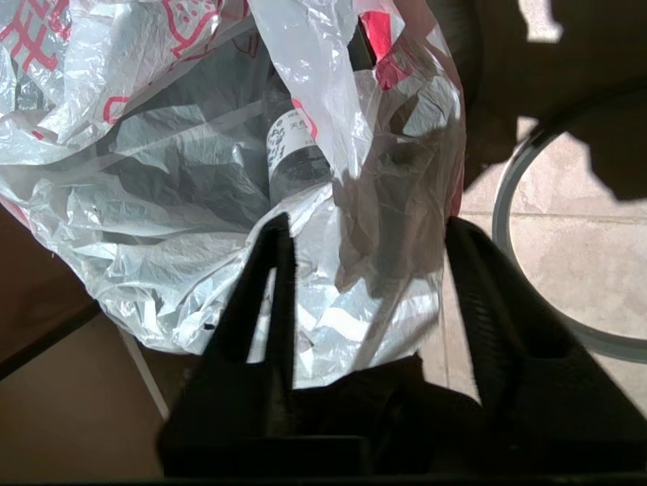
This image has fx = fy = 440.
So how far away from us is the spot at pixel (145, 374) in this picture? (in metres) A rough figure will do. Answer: Looks like 0.93 metres.
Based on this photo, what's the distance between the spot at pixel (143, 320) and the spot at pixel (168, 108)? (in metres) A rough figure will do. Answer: They're about 0.13 metres apart.
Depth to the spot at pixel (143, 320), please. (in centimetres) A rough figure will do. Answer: It's about 26 centimetres away.
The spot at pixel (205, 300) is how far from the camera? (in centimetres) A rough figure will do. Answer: Maybe 24 centimetres.
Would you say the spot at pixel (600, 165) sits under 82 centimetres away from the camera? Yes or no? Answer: yes
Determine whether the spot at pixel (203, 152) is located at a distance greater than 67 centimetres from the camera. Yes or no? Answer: no
